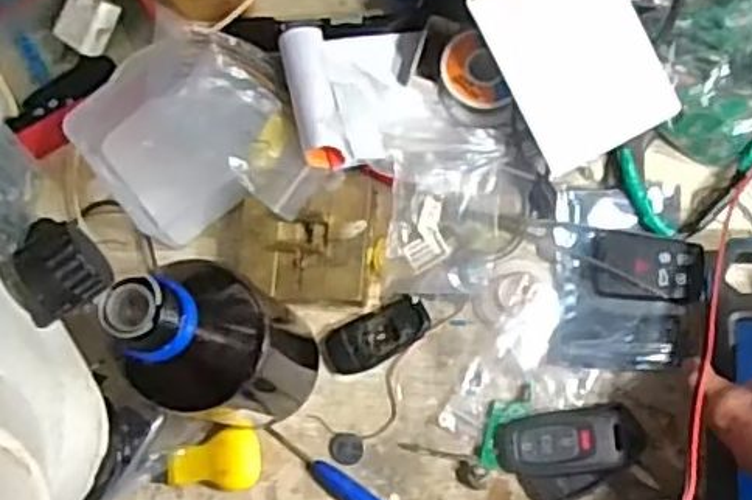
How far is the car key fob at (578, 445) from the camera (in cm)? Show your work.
Opposite edges: (495, 455), (643, 433)
Actual span ≈ 8.9 cm
Apparent span = √((643 − 495)² + (455 − 433)²) = 150 px
Focal length ≈ 870 px
Depth = focal length × actual span ÷ apparent span = 870 × 8.9 ÷ 150 = 51.6 cm
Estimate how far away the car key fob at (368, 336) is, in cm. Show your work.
Opposite edges: (323, 362), (428, 313)
Actual span ≈ 7.3 cm
Apparent span = √((428 − 323)² + (362 − 313)²) = 116 px
Depth = focal length × actual span ÷ apparent span = 870 × 7.3 ÷ 116 = 54.8 cm
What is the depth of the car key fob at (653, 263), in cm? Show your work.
Opposite edges: (589, 260), (703, 272)
Actual span ≈ 7.0 cm
Apparent span = √((703 − 589)² + (272 − 260)²) = 115 px
Depth = focal length × actual span ÷ apparent span = 870 × 7.0 ÷ 115 = 53.0 cm
